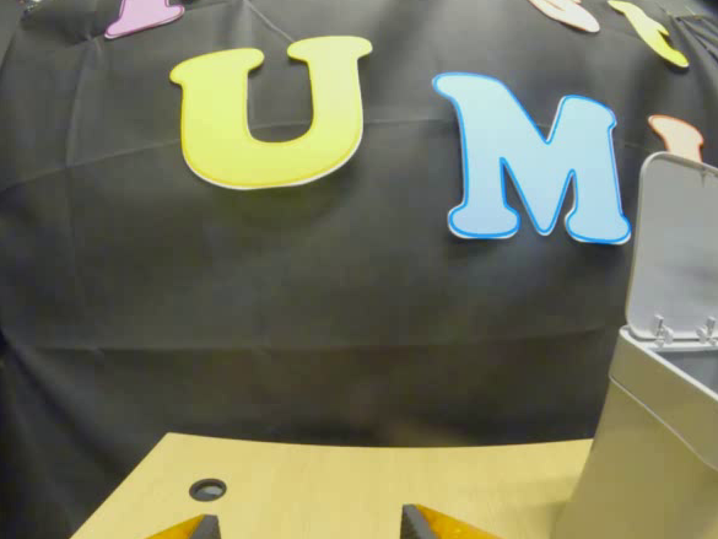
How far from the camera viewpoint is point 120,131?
1.917ft

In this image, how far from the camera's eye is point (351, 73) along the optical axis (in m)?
0.584

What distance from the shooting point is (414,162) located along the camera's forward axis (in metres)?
0.598

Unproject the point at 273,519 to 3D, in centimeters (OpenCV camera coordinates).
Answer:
(-10.4, 37.2, 41.0)

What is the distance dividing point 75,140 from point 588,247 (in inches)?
37.80

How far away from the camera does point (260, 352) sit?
0.624 meters

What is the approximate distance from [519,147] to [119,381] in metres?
0.875

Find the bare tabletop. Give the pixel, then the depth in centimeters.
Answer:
[316, 483], 50.3 centimeters

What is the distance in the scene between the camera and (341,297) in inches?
24.21

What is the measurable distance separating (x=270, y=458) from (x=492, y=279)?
1.631 feet

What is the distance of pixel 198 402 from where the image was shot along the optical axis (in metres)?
0.634

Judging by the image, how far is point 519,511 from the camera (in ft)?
1.373

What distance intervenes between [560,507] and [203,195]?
0.775 metres

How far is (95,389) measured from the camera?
0.632 metres

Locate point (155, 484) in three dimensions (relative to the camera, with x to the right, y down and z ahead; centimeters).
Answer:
(-31.4, 37.4, 46.5)
